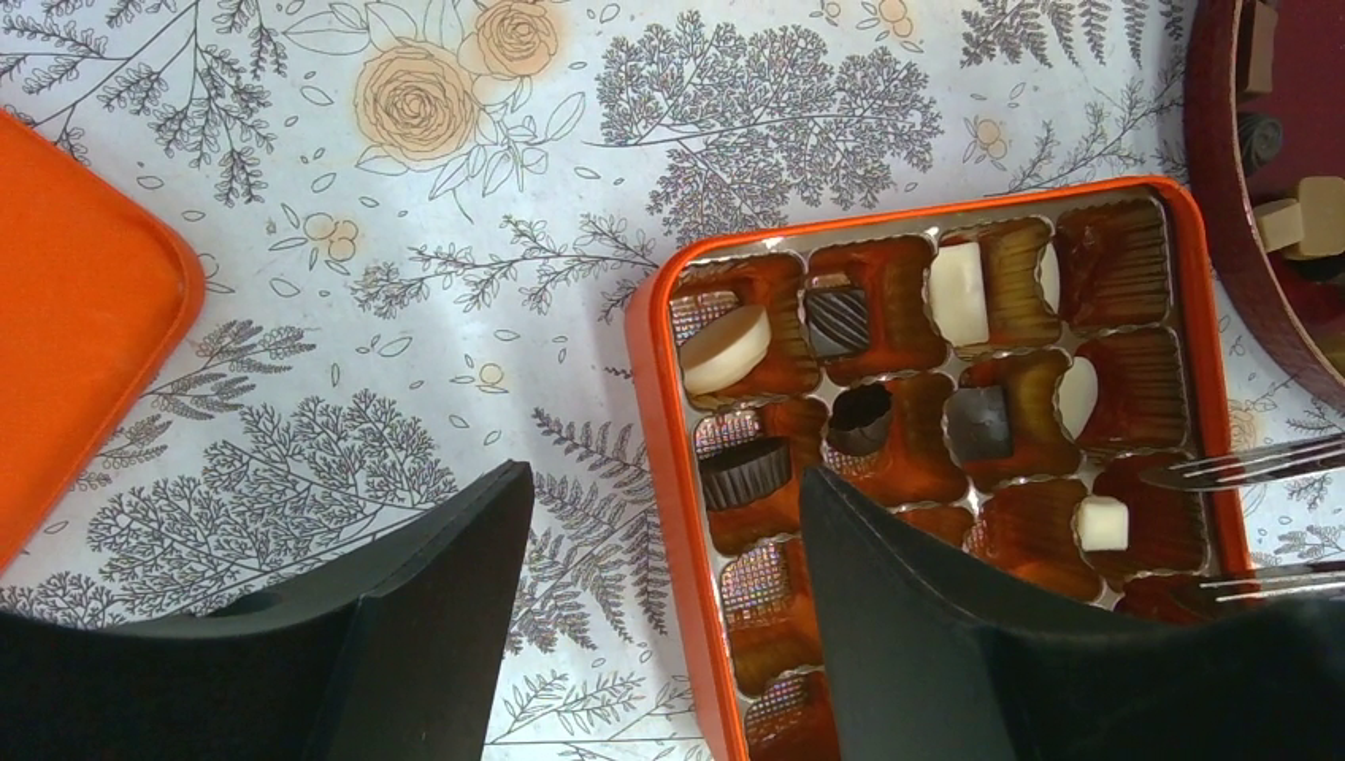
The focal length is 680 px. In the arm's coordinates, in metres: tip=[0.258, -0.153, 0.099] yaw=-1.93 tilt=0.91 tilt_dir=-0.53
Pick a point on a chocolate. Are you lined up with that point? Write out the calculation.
Chocolate: pixel (744, 474)
Going straight down, the gripper lands at: (612, 445)
Gap right in the image ~ 0.040 m
Gap up in the image ~ -0.008 m
Image right, in the arm's axes = (cos(yaw), sin(yaw)) = (cos(-1.93), sin(-1.93)) = (-0.352, -0.936)
Image up, in the arm's axes = (-sin(yaw), cos(yaw)) = (0.936, -0.352)
Move = gap right * image right + gap up * image up = 0.040 * (-0.352, -0.936) + (-0.008) * (0.936, -0.352) = (-0.022, -0.035) m
Target = tip + move = (0.258, -0.153) + (-0.022, -0.035) = (0.236, -0.188) m
Length of the move = sqrt((-0.022)**2 + (-0.035)**2) = 0.041 m
Lined up (within 0.02 m)? 0.041 >= 0.02, so no
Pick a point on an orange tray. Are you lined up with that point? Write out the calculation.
Orange tray: pixel (100, 281)
Going straight down, the gripper lands at: (612, 445)
Gap right in the image ~ -0.156 m
Gap up in the image ~ 0.050 m
Image right, in the arm's axes = (cos(yaw), sin(yaw)) = (cos(-1.93), sin(-1.93)) = (-0.352, -0.936)
Image up, in the arm's axes = (-sin(yaw), cos(yaw)) = (0.936, -0.352)
Move = gap right * image right + gap up * image up = -0.156 * (-0.352, -0.936) + 0.050 * (0.936, -0.352) = (0.102, 0.128) m
Target = tip + move = (0.258, -0.153) + (0.102, 0.128) = (0.360, -0.025) m
Length of the move = sqrt(0.102**2 + 0.128**2) = 0.164 m
Lined up (within 0.02 m)? 0.164 >= 0.02, so no
